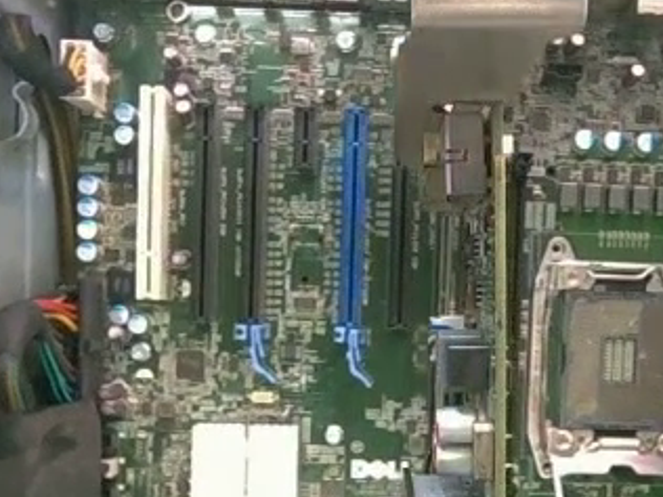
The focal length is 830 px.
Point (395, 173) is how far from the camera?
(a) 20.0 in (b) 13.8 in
(b)
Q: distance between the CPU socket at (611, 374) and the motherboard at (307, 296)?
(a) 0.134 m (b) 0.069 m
(a)
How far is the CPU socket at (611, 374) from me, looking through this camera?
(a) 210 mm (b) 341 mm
(b)
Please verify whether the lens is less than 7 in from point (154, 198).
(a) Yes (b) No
(b)
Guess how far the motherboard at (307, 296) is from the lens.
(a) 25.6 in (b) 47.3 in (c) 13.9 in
(c)
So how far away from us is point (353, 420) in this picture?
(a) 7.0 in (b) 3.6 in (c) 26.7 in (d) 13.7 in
(d)
